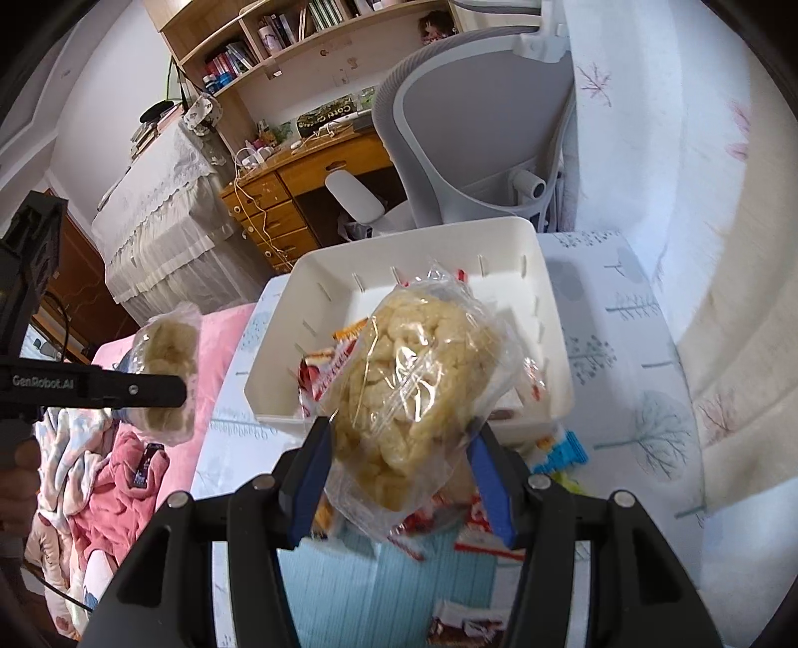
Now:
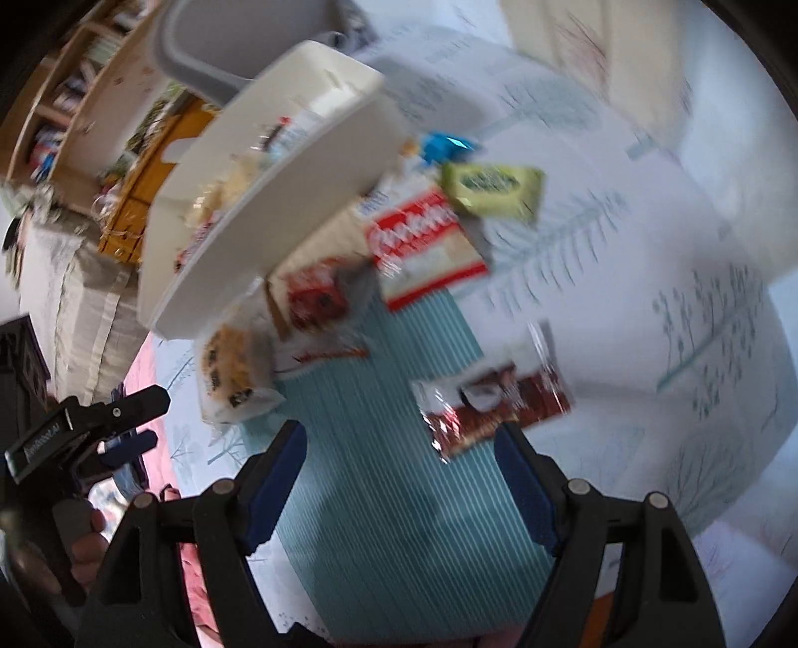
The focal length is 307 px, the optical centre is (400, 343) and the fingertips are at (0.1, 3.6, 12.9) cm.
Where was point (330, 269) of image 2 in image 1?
[435, 506]
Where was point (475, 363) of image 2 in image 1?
[481, 609]
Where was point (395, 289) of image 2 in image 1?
[467, 541]
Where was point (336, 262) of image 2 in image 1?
[441, 501]
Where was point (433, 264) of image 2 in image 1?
[500, 545]
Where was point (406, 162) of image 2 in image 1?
[536, 453]
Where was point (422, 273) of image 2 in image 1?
[490, 544]
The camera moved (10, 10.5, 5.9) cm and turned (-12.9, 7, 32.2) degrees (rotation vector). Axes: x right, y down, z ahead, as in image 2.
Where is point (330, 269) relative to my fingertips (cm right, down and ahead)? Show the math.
Same point in image 1: (435, 506)
Lens distortion: too large to triangulate
Estimated depth ~ 19.6 cm
Right of the camera ~ -4.6 cm
Down from the camera ~ -4.9 cm
Offset = (right, down, depth) - fingertips = (-4.6, -4.9, 19.6) - (0.1, 3.6, 12.9) = (-4.7, -8.5, 6.7) cm
Is that point where the fingertips would close? no
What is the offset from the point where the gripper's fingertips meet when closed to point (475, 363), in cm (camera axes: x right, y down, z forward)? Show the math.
Same point in image 1: (481, 609)
Lens distortion: too large to triangulate
Estimated depth ~ 17.1 cm
Right of the camera = (x - centre x) * depth / focal length = (475 - 400) * 17.1 / 307 = 4.2 cm
Down from the camera = (y - centre y) * depth / focal length = (363 - 343) * 17.1 / 307 = 1.1 cm
Offset = (right, down, depth) - fingertips = (4.2, 1.1, 17.1) - (0.1, 3.6, 12.9) = (4.1, -2.5, 4.2) cm
Is that point where the fingertips would close? no
